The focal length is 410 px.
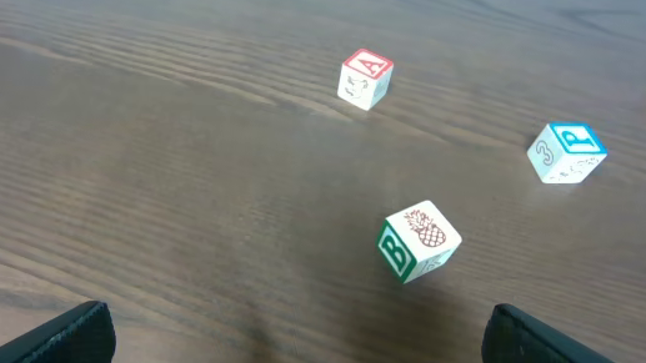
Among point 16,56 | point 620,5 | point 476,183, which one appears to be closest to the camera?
point 476,183

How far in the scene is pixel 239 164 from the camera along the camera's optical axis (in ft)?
0.893

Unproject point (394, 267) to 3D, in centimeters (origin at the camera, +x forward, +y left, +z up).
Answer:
(23.3, -4.0, -4.9)

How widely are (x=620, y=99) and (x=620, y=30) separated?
13.0cm

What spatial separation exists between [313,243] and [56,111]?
212mm

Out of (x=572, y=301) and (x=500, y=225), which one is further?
(x=500, y=225)

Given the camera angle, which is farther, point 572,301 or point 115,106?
point 115,106

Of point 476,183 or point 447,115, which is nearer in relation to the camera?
point 476,183

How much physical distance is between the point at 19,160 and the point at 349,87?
0.237m

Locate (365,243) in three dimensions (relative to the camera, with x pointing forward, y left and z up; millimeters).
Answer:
(245, -25, -37)

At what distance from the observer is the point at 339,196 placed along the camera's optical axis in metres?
0.264

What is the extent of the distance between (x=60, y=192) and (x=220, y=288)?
122 millimetres

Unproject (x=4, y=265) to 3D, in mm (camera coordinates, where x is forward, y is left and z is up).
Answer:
(208, 174, -46)

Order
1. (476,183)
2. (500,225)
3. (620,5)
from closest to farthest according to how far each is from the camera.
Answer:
(500,225)
(476,183)
(620,5)

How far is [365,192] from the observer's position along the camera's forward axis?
0.883 feet

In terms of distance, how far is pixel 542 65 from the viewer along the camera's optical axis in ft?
1.276

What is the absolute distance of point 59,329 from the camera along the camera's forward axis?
7.3 cm

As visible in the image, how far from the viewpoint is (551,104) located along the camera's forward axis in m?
0.353

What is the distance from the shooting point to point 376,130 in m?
0.308

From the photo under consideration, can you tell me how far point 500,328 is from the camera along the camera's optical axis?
9.2 cm

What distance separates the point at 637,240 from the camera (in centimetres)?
27.2

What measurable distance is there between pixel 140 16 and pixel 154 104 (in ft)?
0.419
